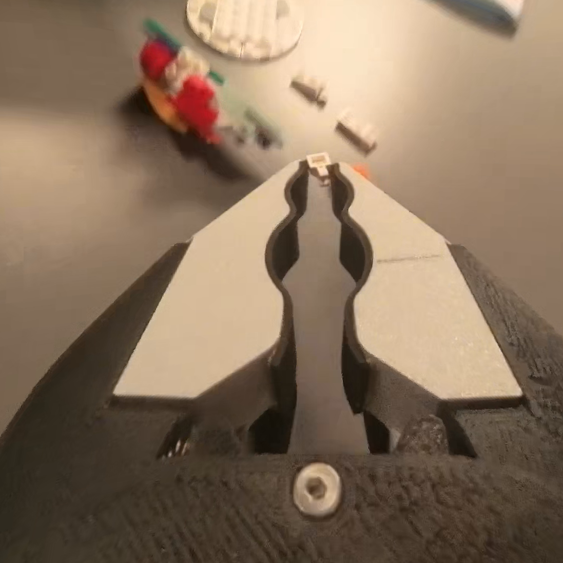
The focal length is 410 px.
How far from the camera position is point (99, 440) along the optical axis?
6.7 cm

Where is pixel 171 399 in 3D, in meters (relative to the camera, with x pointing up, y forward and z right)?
(-0.017, 0.071, -0.017)

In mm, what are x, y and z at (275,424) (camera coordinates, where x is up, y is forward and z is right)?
(-46, 153, -1)

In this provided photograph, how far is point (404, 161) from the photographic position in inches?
7.73

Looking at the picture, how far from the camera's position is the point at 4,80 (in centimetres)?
18.1

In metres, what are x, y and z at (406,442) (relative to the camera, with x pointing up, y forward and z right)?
(-0.022, 0.062, 0.018)

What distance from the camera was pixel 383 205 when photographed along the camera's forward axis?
105 mm

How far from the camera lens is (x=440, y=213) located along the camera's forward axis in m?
0.190

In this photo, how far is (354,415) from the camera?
0.157m

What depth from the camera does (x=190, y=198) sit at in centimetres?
17.5

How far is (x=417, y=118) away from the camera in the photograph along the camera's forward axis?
0.207 metres

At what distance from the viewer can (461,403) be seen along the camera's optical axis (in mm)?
66
